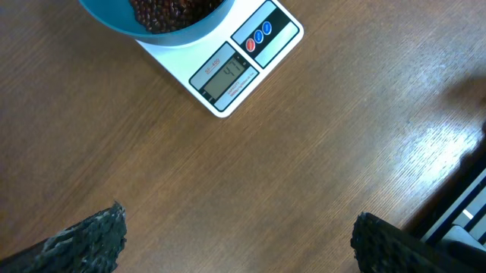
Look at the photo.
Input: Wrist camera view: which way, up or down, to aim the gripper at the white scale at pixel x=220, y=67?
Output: up
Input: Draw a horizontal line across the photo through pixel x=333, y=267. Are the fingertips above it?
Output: Yes.
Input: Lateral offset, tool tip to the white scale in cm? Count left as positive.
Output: 2.7
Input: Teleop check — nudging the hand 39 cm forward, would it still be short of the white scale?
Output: No.
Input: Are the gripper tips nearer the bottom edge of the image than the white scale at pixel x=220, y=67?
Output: Yes.
